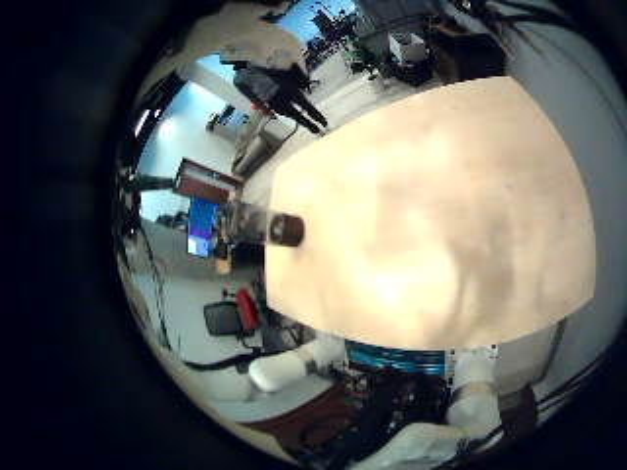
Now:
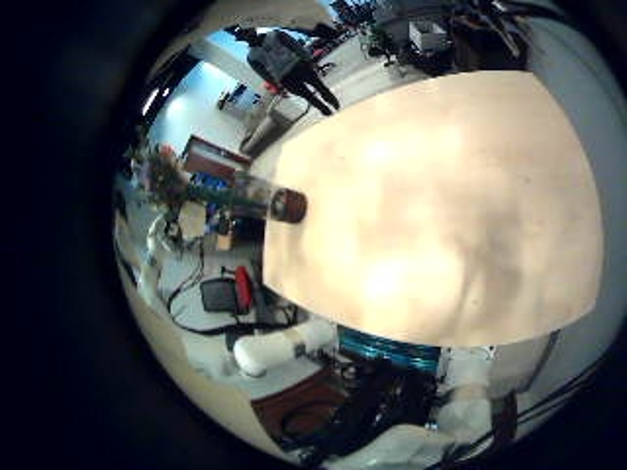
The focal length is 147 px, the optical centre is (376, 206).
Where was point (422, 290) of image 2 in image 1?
[423, 299]
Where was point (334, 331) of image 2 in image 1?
[341, 347]
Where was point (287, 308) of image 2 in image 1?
[291, 327]
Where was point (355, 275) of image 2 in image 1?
[358, 290]
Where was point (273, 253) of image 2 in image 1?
[275, 276]
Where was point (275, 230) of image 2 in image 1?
[275, 254]
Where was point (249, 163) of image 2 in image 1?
[243, 184]
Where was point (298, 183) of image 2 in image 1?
[294, 206]
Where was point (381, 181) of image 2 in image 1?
[374, 198]
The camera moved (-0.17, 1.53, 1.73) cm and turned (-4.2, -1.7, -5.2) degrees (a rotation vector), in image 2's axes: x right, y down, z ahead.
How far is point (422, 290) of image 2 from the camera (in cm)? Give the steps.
Same point in image 1: (423, 299)
Lens distortion: too large to triangulate
Depth ≈ 27.4 cm
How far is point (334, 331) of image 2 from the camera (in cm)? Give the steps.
Same point in image 1: (341, 347)
Lens distortion: too large to triangulate
Depth ≈ 37.9 cm
